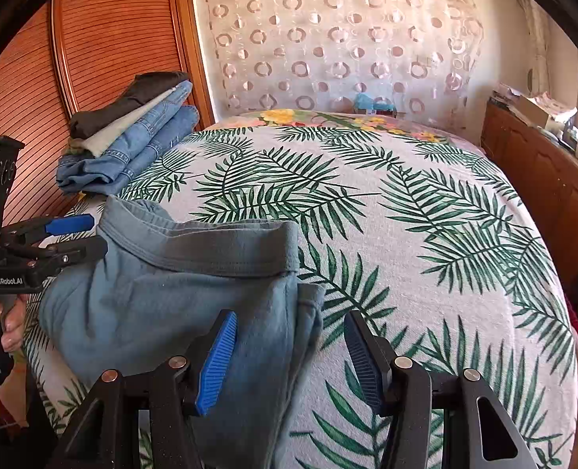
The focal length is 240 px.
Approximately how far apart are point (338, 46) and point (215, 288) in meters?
2.001

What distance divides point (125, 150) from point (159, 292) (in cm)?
30.2

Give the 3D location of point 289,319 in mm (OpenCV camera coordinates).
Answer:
(0, 48, 137)

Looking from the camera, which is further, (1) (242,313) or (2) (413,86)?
(2) (413,86)

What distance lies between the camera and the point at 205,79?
6.096 ft

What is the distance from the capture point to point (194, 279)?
163 mm

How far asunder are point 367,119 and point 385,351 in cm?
142.9

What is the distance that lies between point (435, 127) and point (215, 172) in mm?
1945

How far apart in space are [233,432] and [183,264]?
0.121 meters

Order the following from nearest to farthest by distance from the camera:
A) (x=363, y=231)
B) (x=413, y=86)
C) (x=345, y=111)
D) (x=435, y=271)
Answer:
(x=435, y=271)
(x=363, y=231)
(x=413, y=86)
(x=345, y=111)

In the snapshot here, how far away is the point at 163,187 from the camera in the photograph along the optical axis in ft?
1.027

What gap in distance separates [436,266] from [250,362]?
151 mm

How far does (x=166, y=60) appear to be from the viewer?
864 millimetres

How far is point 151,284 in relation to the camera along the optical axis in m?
0.163

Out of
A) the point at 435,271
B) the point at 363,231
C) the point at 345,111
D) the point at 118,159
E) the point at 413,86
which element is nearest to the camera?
the point at 435,271

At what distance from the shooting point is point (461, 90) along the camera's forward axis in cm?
131.1

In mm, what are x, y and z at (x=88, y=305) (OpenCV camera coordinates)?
(-163, 53, 148)

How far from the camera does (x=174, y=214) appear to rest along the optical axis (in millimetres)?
258

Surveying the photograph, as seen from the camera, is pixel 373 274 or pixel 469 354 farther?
pixel 373 274

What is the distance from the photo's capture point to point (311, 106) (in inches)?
73.80

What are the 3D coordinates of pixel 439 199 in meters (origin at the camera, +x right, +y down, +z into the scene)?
(0.160, -0.041, 0.231)

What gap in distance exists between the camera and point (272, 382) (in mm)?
112

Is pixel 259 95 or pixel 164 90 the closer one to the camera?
pixel 164 90
